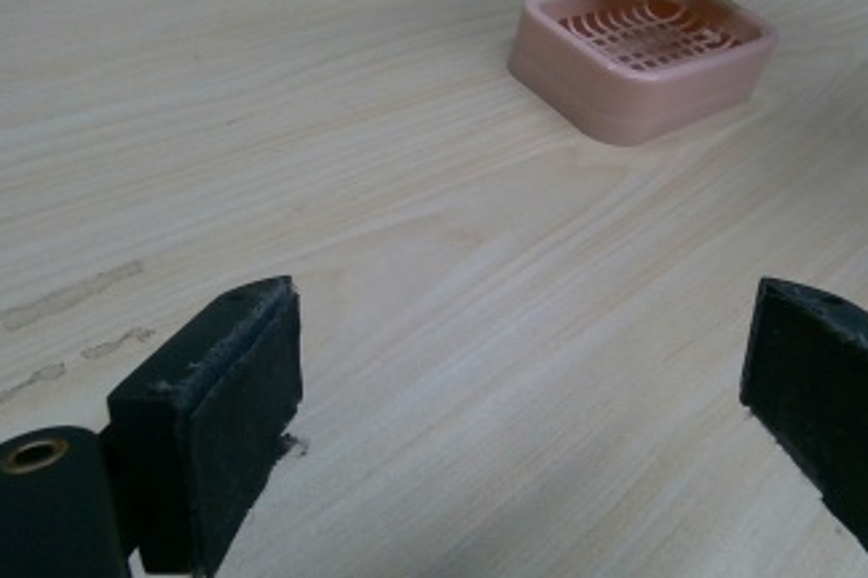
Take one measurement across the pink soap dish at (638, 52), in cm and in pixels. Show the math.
Real span ≈ 12.5 cm
Edge pixels: (517, 26), (752, 93)
Span in pixels = √((752 - 517)² + (93 - 26)²) = 244 px
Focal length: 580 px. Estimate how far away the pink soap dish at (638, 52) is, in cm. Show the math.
Distance from the camera = focal length · real span / span in pixels = 580 · 12.5 / 244 = 29.7 cm
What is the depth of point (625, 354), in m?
0.19
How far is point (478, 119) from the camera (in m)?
0.26
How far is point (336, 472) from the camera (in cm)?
15.3
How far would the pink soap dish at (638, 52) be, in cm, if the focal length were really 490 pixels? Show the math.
Distance from the camera = focal length · real span / span in pixels = 490 · 12.5 / 244 = 25.1 cm
